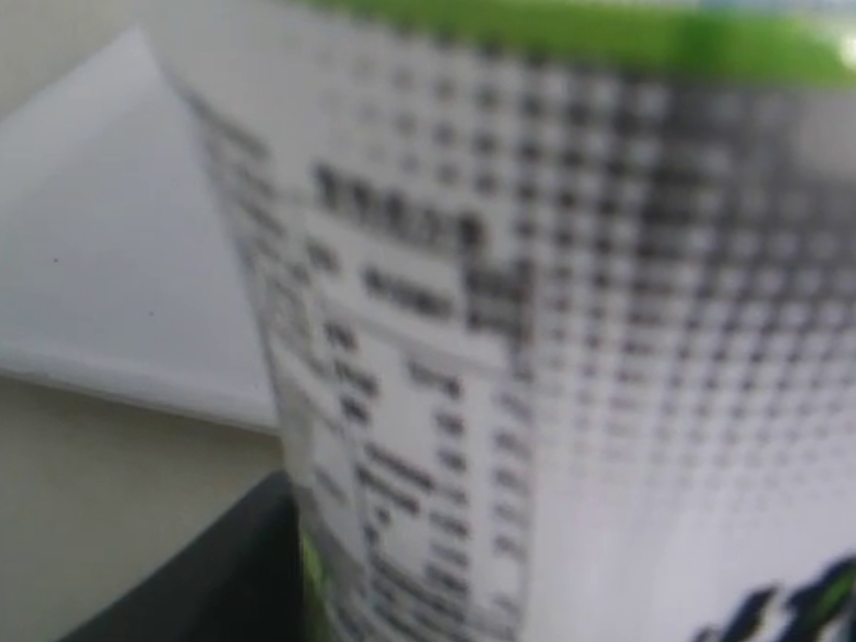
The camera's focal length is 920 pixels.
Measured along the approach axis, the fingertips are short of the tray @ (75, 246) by 5 in.
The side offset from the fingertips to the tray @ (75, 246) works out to 5 in to the left.
